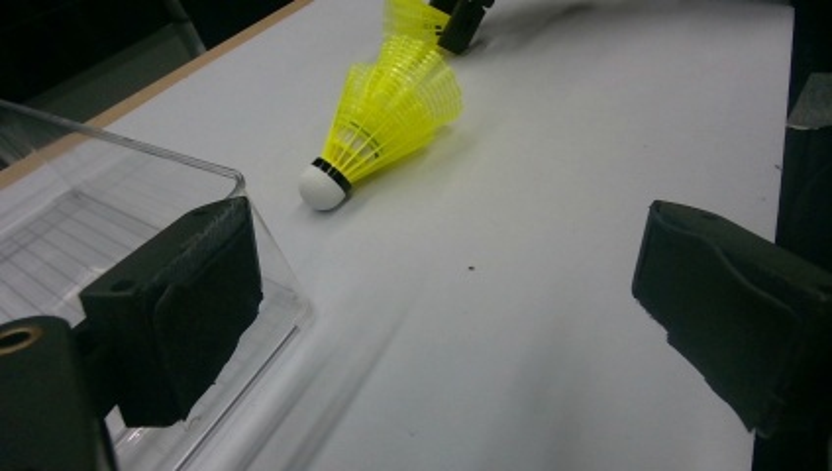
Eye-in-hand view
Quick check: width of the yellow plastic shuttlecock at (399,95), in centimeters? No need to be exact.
approx. 5 centimeters

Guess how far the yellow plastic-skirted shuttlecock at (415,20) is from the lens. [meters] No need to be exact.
approx. 0.33 meters

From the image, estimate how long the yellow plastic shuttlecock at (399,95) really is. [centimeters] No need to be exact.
approx. 11 centimeters

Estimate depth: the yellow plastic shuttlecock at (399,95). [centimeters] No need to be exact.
approx. 24 centimeters

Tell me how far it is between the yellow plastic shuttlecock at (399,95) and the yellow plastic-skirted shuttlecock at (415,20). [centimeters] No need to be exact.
approx. 13 centimeters

